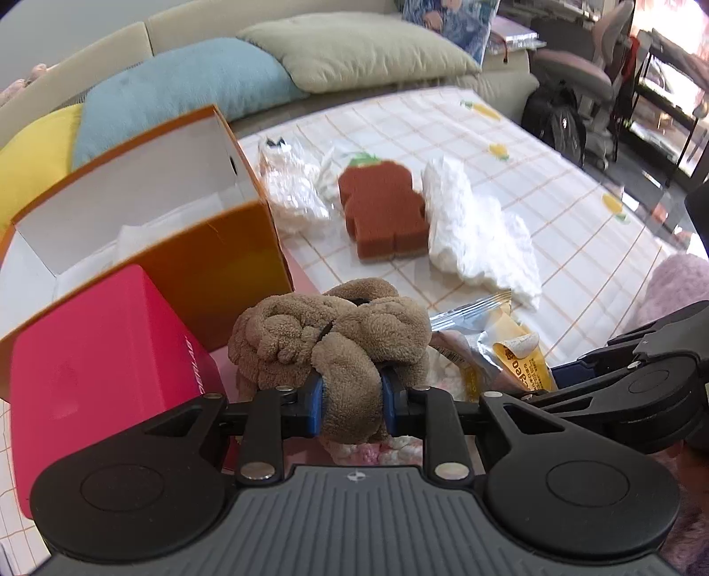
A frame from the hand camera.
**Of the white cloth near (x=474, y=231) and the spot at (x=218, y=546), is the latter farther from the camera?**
No.

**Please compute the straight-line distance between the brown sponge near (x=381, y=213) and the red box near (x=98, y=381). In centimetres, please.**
25.6 centimetres.

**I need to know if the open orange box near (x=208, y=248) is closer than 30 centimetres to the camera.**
Yes.

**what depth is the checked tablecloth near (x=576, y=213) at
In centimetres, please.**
35.1 centimetres.

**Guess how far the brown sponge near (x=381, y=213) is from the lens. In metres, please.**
0.295 metres.

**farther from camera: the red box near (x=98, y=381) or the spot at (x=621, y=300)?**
The spot at (x=621, y=300).

